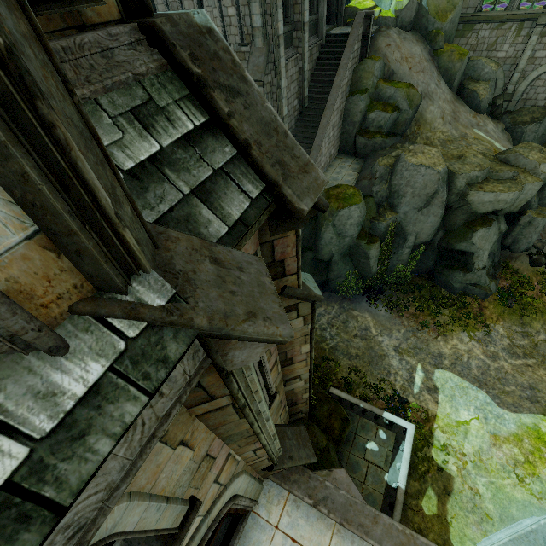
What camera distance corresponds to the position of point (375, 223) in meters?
16.1

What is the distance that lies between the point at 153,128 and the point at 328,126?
1623 centimetres

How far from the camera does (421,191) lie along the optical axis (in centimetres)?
1480

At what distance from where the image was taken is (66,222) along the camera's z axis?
110cm

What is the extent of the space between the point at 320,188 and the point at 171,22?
231cm

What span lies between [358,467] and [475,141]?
20285 mm

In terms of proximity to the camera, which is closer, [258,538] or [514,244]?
[258,538]

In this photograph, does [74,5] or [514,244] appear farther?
[514,244]

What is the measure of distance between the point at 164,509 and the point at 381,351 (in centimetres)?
1544

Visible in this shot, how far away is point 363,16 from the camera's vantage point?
16125mm

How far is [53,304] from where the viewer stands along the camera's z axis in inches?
47.7

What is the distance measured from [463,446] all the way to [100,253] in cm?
1681

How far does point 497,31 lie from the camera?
63.6 feet

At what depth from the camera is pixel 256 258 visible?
2.60 metres

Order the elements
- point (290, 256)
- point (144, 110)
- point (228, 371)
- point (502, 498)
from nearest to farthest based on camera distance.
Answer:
1. point (228, 371)
2. point (144, 110)
3. point (290, 256)
4. point (502, 498)

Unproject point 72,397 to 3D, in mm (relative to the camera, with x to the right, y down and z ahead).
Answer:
(-907, 566, 1237)

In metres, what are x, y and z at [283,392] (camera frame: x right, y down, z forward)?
(0.34, 3.76, 8.63)

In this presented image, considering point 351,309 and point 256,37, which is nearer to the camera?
point 256,37

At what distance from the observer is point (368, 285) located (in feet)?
61.2

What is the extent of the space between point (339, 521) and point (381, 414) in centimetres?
599

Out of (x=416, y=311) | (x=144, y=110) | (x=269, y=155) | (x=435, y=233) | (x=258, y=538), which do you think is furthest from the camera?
(x=416, y=311)

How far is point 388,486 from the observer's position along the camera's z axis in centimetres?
1097

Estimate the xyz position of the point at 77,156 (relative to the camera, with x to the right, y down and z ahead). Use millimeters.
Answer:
(-761, -453, 1062)
